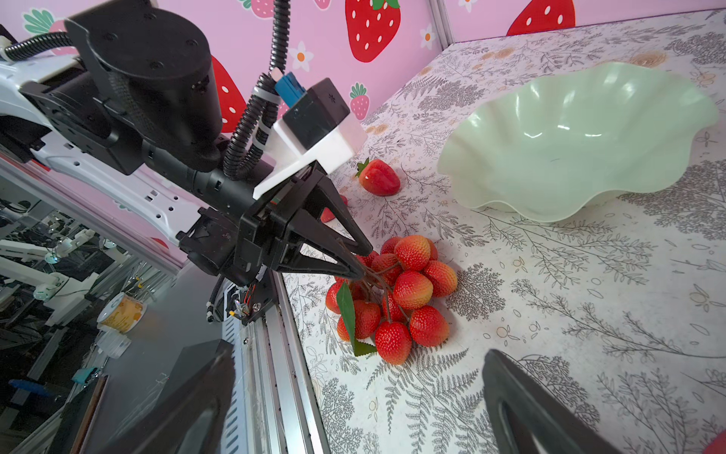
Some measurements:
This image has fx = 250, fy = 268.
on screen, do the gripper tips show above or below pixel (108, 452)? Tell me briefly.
In the photo, the gripper tips are above pixel (108, 452).
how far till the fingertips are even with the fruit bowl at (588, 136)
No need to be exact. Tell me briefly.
Around 25 cm to go.
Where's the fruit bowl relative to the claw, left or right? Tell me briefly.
right
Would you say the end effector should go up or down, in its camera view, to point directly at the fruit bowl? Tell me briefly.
Should be up.
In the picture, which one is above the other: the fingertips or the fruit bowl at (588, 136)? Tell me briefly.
In the picture, the fruit bowl at (588, 136) is above the fingertips.
